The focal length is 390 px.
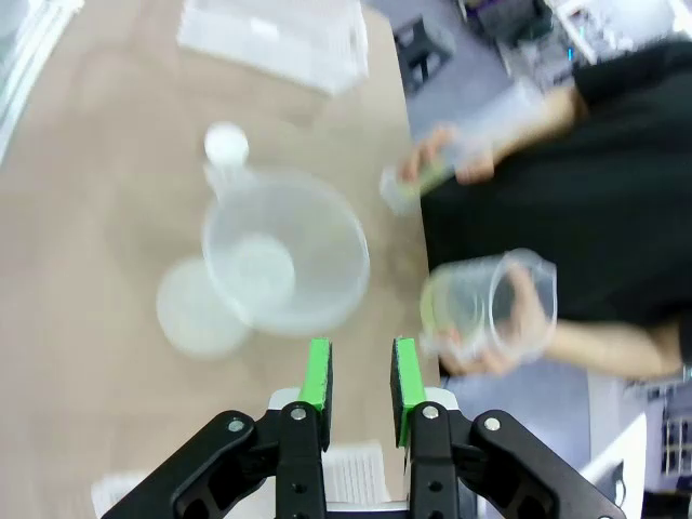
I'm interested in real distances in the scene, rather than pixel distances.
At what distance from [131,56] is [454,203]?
527mm

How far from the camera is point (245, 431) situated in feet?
0.303

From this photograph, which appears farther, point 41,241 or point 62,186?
point 62,186

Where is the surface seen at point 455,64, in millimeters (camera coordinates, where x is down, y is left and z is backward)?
(-1625, -875, -2858)

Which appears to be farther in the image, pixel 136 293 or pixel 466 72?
pixel 466 72

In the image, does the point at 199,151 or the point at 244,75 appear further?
the point at 244,75

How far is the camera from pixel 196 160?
430mm

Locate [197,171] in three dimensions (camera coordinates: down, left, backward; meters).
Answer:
(-0.107, 0.177, -0.428)

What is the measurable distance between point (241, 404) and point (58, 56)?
482 mm

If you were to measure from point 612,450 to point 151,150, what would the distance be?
1381mm

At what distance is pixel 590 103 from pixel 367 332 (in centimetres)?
48.1

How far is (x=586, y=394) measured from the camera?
2843mm

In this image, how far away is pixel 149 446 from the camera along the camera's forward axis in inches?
12.49

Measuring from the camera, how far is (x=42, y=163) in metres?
0.318

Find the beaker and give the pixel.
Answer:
(487, 309)

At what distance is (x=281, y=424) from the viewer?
9.8 cm

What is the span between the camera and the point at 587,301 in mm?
449

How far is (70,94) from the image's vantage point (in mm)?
350
